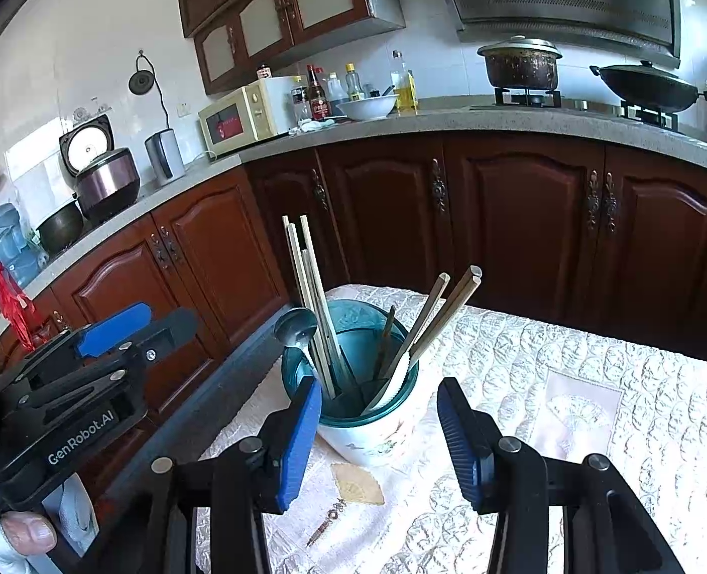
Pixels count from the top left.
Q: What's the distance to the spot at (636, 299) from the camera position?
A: 570 mm
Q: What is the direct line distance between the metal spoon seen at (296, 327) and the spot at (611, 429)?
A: 356 mm
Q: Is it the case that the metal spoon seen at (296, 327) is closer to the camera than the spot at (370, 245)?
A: yes
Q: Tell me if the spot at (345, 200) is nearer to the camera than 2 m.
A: yes
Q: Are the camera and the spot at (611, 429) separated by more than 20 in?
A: no
